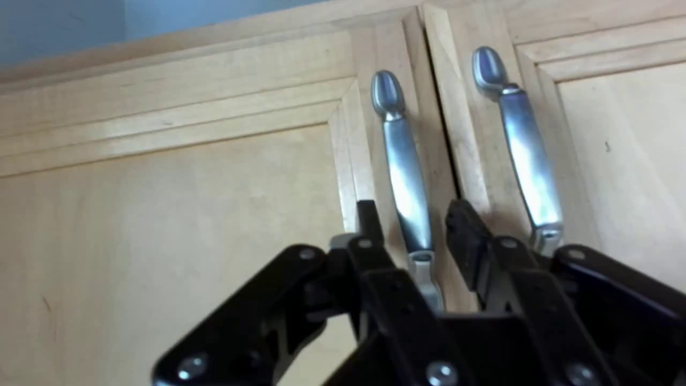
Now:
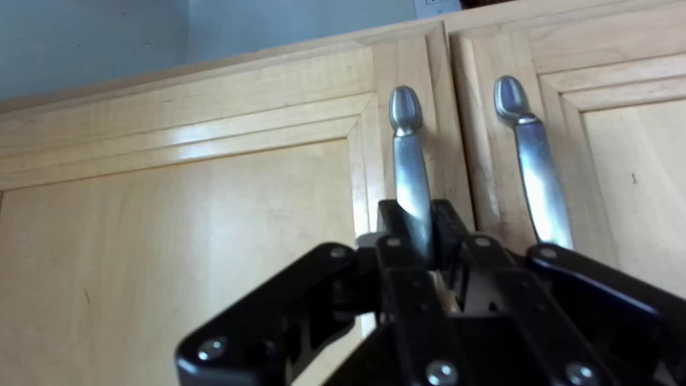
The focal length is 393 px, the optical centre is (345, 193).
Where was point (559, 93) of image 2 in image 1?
[535, 64]
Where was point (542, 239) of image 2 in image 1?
[533, 212]
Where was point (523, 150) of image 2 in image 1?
[509, 121]
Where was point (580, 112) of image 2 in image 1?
[555, 83]
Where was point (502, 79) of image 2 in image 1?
[480, 50]
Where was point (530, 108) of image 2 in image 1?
[509, 79]
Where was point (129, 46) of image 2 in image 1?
[59, 22]
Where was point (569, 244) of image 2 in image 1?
[559, 215]
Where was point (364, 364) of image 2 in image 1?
on the gripper
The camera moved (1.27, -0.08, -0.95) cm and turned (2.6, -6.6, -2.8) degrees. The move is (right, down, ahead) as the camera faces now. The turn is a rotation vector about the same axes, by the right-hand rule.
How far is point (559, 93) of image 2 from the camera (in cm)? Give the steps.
In image 1: (535, 64)
Lens distortion: small
Without the rotation = (535, 64) rotated by (-2.6, 6.6, 2.8) degrees = (597, 87)
Shift in x = 597 − 559 = 38 px
Pixels from centre = 597 − 345 = 252 px
Depth = (focal length × move right − pixels from centre × move ahead) ÷ shift = (393 × 1.27 − 252 × (-0.95)) ÷ 38 = (499.11 − (-239.4)) ÷ 38 = 738.51 ÷ 38 = 19.4 cm
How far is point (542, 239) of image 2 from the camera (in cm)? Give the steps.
In image 1: (533, 212)
Lens distortion: small
Without the rotation = (533, 212) rotated by (-2.6, 6.6, 2.8) degrees = (591, 243)
Shift in x = 591 − 542 = 49 px
Pixels from centre = 591 − 345 = 246 px
Depth = (focal length × move right − pixels from centre × move ahead) ÷ shift = (393 × 1.27 − 246 × (-0.95)) ÷ 49 = (499.11 − (-233.7)) ÷ 49 = 732.81 ÷ 49 = 15.0 cm
